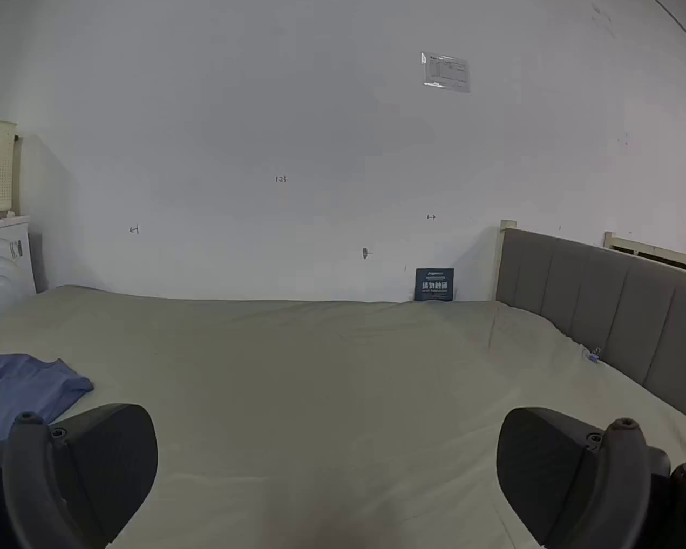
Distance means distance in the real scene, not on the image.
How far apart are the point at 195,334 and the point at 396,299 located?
0.80 meters

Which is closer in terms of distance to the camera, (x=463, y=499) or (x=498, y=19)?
(x=463, y=499)

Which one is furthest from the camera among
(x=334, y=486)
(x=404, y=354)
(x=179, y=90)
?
(x=179, y=90)

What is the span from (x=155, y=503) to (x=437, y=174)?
1302 millimetres

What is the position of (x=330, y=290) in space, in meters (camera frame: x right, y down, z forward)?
(-0.052, 0.065, 1.227)

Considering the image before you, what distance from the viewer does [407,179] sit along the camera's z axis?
1161mm

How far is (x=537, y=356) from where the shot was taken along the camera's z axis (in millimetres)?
681

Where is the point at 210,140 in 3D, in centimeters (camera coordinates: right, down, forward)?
(-51.4, -51.7, 104.2)

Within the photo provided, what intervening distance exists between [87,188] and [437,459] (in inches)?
61.67

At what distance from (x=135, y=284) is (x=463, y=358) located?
1283mm

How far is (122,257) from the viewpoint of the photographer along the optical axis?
1.10m

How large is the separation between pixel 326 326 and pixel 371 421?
17.23 inches

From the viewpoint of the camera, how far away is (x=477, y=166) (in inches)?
46.30

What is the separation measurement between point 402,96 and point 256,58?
23.97 inches

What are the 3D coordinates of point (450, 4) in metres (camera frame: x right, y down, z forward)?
(0.516, -1.232, 0.986)

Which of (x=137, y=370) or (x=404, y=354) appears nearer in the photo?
(x=137, y=370)

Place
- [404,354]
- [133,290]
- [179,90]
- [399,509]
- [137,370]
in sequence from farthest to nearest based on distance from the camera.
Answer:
[133,290], [179,90], [404,354], [137,370], [399,509]

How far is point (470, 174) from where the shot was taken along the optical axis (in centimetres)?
118.0

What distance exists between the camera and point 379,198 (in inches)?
45.93

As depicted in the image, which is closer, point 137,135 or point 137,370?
point 137,370

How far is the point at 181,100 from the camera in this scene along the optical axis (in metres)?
0.99

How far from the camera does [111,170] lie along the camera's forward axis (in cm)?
101.3

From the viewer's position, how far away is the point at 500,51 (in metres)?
1.06
